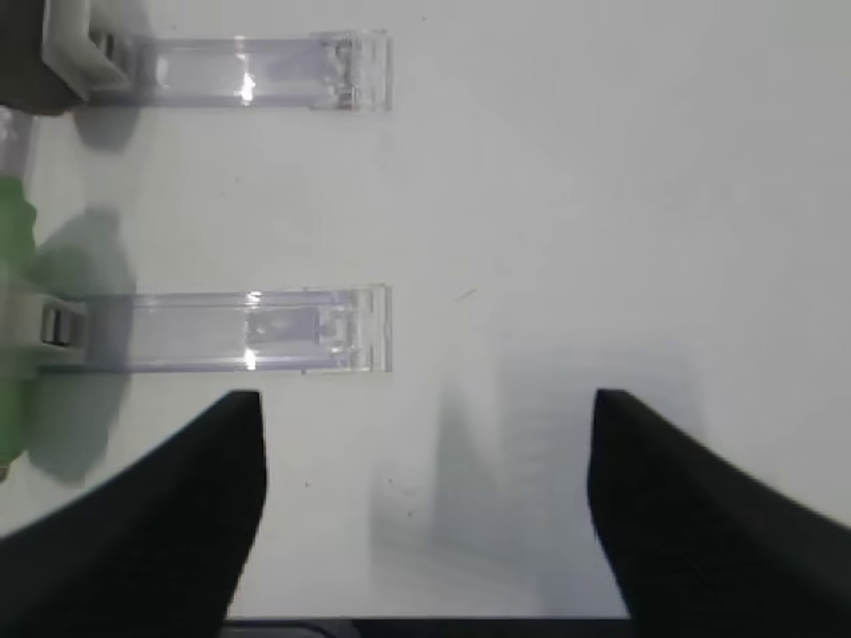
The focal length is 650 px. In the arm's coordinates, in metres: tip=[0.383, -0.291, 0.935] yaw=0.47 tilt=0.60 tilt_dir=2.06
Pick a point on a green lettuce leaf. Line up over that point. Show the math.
Green lettuce leaf: at (12, 410)
Where the gripper would land: (430, 440)
Gap right in the picture ≈ -0.162 m
Gap up in the picture ≈ 0.012 m
Picture right, in the arm's axes = (cos(yaw), sin(yaw)) = (cos(0.47), sin(0.47)) = (0.892, 0.453)
Picture up, in the arm's axes = (-sin(yaw), cos(yaw)) = (-0.453, 0.892)
Move = gap right × picture right + gap up × picture up = -0.162 × (0.892, 0.453) + 0.012 × (-0.453, 0.892) = (-0.150, -0.063) m
Goal = tip + move = (0.383, -0.291) + (-0.150, -0.063) = (0.233, -0.354) m
Length of the move = √((-0.150)² + (-0.063)²) = 0.163 m
Lined up before the move (within 0.02 m)? 0.163 ≥ 0.02, so no
